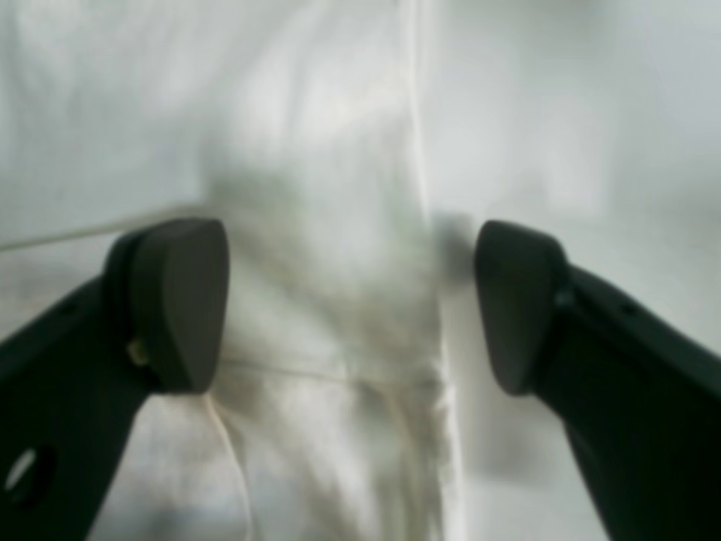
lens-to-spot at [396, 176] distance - 13.0 centimeters
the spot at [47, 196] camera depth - 14.3 centimeters
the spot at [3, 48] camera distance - 14.3 centimeters
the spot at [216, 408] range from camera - 13.7 centimeters
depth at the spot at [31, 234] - 14.6 centimeters
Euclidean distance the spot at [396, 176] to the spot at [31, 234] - 13.3 centimeters
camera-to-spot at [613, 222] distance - 13.1 centimeters
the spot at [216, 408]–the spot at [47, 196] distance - 9.7 centimeters
